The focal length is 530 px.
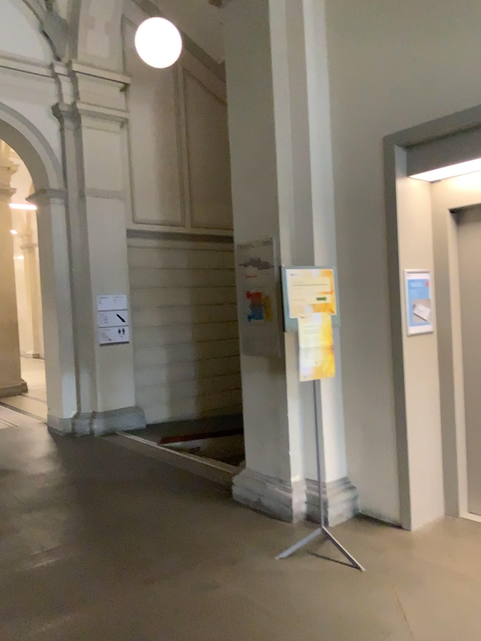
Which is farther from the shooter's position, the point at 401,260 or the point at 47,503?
the point at 47,503

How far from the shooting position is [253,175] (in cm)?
415

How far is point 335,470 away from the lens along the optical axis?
154 inches

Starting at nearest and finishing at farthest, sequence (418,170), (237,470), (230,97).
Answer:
(418,170) < (230,97) < (237,470)

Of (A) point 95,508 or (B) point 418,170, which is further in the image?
(A) point 95,508

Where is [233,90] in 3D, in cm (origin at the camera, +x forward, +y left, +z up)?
(416, 5, 174)

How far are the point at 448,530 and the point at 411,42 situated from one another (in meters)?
3.27

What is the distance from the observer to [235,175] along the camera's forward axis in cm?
420

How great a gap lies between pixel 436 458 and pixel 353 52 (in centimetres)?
299

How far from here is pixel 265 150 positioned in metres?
4.10

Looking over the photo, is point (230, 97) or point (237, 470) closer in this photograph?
point (230, 97)

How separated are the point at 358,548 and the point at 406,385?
1.10m

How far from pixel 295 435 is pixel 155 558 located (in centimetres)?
127

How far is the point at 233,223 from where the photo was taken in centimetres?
430

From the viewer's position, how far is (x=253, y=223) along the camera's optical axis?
4180 mm

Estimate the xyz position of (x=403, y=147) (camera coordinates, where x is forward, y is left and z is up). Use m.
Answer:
(3.61, -1.11, 1.12)

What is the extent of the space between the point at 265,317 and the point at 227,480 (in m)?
1.66

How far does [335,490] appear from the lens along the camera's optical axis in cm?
387

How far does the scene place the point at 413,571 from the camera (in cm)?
311

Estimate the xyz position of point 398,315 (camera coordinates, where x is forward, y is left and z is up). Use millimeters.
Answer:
(3600, -1072, -14)

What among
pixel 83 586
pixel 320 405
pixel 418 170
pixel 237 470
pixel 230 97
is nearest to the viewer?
pixel 83 586

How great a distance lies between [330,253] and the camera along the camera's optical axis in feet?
13.2

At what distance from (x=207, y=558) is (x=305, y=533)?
715 millimetres
